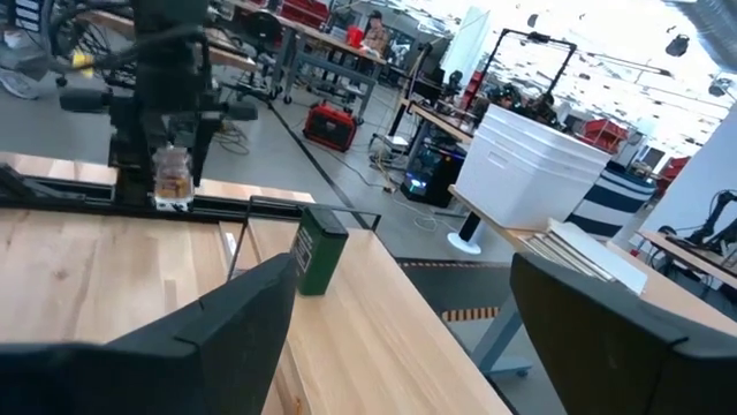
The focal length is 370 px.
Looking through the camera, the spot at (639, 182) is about 1.38 metres away.
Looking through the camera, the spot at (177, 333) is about 0.06 metres away.
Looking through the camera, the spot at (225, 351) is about 0.07 metres away.
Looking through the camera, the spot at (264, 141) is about 3.40 metres away.
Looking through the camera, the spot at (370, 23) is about 4.75 metres away.
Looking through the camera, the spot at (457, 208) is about 3.75 metres away.
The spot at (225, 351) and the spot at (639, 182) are 1.68 metres apart.
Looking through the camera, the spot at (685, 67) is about 4.41 metres away.
